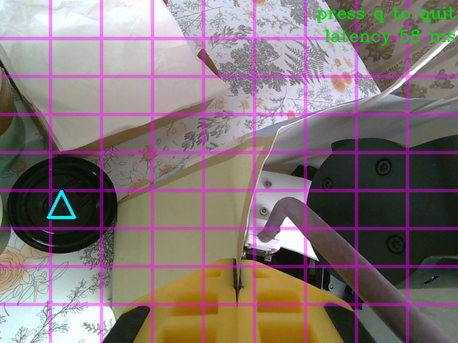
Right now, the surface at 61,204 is 24.4 centimetres from the gripper tips.
